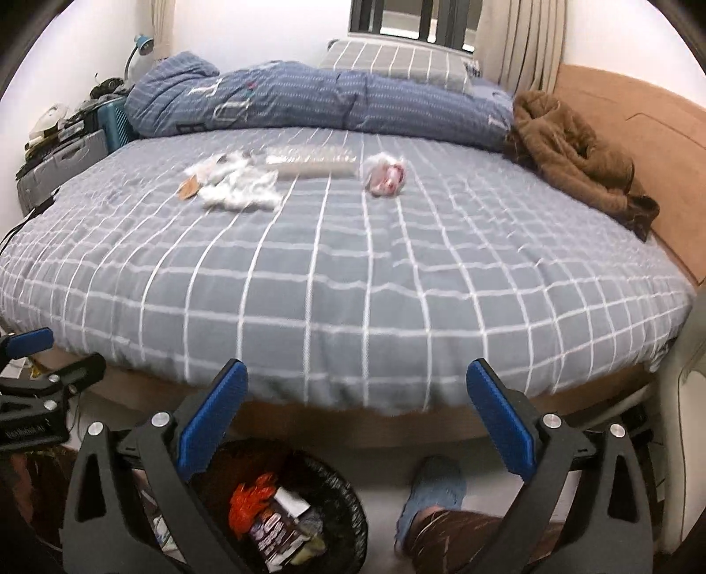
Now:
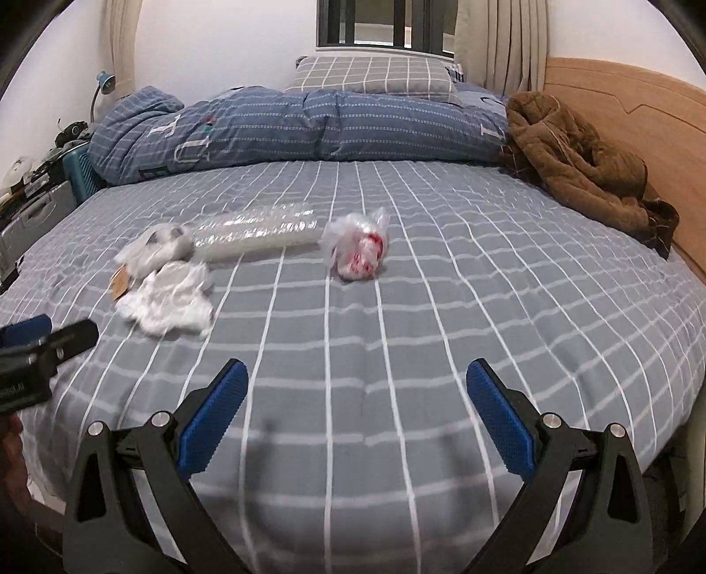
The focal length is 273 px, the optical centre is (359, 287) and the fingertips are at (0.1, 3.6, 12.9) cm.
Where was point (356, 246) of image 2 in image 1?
[385, 173]
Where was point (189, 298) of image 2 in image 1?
[263, 191]
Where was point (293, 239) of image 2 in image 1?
[338, 168]
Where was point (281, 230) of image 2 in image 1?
[332, 159]
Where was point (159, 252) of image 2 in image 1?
[232, 166]
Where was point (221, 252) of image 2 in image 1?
[284, 170]
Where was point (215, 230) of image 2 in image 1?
[282, 155]
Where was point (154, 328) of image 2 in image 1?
[237, 203]
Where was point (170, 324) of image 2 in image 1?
[251, 201]
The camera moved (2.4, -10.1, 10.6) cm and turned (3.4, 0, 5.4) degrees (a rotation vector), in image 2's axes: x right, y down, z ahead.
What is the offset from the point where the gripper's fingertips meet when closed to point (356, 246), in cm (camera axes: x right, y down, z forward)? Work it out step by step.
Match in image 1: (385, 173)
Lens distortion: too large to triangulate
Depth ~ 25.1 cm
Right of the camera = (x - centre x) * depth / focal length = (356 - 359) * 25.1 / 273 = -0.3 cm
Down from the camera = (y - centre y) * depth / focal length = (246 - 287) * 25.1 / 273 = -3.8 cm
Offset = (right, down, depth) - fingertips = (-0.3, -3.8, 25.1) - (0.1, 3.6, 12.9) = (-0.4, -7.4, 12.2) cm
Between the fingers? no
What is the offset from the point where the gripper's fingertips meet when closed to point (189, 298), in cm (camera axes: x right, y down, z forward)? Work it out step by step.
Match in image 1: (263, 191)
Lens distortion: too large to triangulate
Depth ~ 20.6 cm
Right of the camera ~ -15.0 cm
Down from the camera ~ 1.0 cm
Offset = (right, down, depth) - fingertips = (-15.0, 1.0, 20.6) - (0.1, 3.6, 12.9) = (-15.1, -2.6, 7.7) cm
Between the fingers? no
